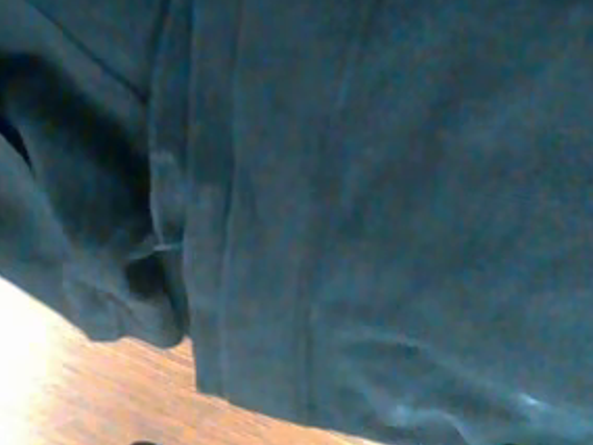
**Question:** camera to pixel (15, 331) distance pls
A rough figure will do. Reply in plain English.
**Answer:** The camera is separated from pixel (15, 331) by 23 cm.

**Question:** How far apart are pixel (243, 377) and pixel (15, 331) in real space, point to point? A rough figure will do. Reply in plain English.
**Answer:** The distance from pixel (243, 377) to pixel (15, 331) is 9 cm.

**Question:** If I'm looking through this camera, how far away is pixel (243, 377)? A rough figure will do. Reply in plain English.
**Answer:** The camera is separated from pixel (243, 377) by 19 cm.

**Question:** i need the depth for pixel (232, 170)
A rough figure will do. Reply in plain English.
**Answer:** The distance from the camera to pixel (232, 170) is 16 cm.

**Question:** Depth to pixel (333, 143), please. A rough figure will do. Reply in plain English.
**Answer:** By my estimate, pixel (333, 143) is 15 cm from the camera.

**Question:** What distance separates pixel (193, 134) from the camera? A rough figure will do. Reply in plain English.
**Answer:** The range from the camera to pixel (193, 134) is 16 cm.

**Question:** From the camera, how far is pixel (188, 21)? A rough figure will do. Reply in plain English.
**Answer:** From the lens, pixel (188, 21) is about 15 cm away.

